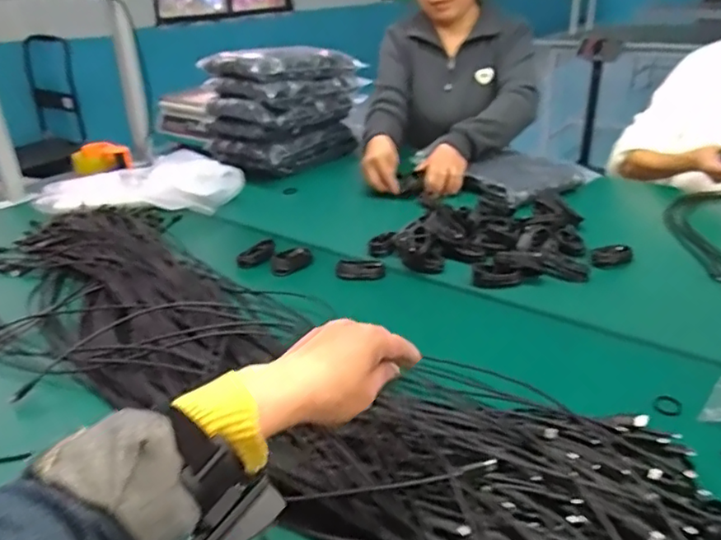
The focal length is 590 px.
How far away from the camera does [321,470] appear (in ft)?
1.60

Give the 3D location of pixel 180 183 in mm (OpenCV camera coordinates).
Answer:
(-392, -190, 1279)

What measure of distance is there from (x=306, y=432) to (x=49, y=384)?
33.5cm

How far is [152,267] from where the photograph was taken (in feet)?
2.75

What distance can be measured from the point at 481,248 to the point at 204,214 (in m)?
0.53

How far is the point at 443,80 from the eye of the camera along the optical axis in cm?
146.9

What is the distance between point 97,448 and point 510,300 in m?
0.65

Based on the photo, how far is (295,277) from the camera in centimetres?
92.1

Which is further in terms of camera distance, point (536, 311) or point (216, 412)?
point (536, 311)

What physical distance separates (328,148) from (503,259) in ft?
2.35

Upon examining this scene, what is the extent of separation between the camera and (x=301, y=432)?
1.717 ft

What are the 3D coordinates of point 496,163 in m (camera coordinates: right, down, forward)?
(0.298, -0.234, 1.286)

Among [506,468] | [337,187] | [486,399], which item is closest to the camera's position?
[506,468]

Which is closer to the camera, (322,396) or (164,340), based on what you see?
(322,396)

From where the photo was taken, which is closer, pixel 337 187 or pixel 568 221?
pixel 568 221

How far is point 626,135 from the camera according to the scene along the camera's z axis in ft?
4.57

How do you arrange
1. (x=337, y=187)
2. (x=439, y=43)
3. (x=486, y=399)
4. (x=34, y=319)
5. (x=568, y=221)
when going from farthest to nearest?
1. (x=439, y=43)
2. (x=337, y=187)
3. (x=568, y=221)
4. (x=34, y=319)
5. (x=486, y=399)

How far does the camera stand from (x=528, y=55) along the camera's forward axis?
1383 millimetres

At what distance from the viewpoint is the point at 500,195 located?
3.751 ft

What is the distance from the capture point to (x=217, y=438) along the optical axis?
0.34 metres

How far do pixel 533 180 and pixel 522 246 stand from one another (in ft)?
1.14

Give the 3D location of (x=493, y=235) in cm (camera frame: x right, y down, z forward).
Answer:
(22.5, -5.8, 99.0)

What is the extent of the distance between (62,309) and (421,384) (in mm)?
523
